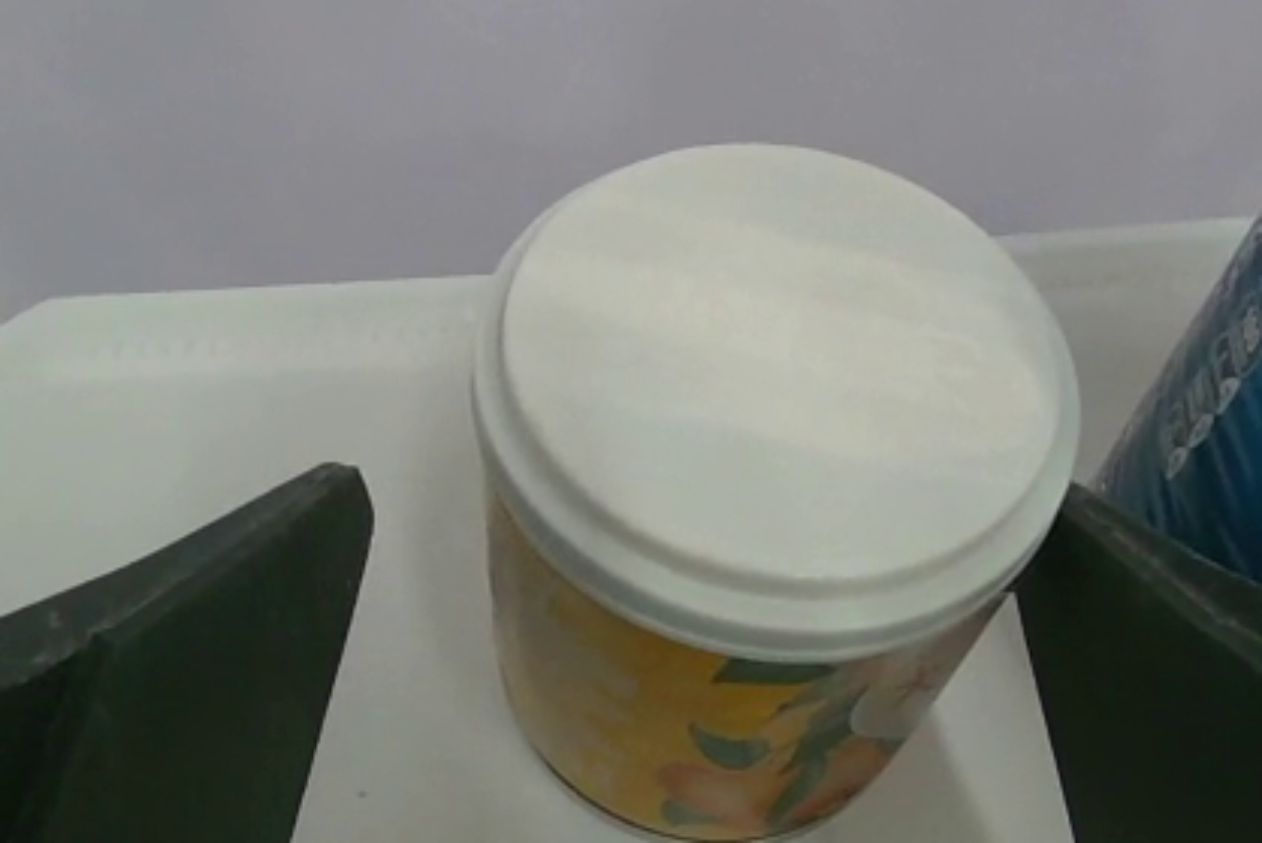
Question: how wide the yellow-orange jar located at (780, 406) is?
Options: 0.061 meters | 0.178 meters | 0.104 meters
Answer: 0.061 meters

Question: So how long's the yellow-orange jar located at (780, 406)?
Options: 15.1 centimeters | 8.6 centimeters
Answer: 8.6 centimeters

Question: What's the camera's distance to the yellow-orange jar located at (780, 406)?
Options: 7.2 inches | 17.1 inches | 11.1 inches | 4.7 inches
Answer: 4.7 inches

